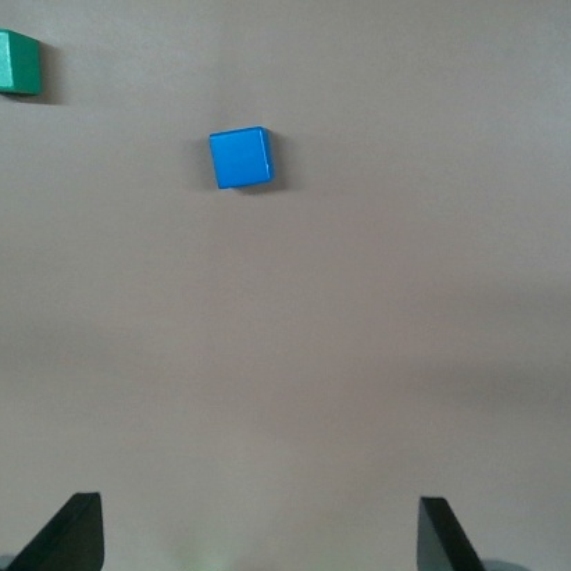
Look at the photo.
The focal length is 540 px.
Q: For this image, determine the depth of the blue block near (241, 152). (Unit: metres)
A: 0.483 meters
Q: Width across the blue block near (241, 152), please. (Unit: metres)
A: 0.052 meters
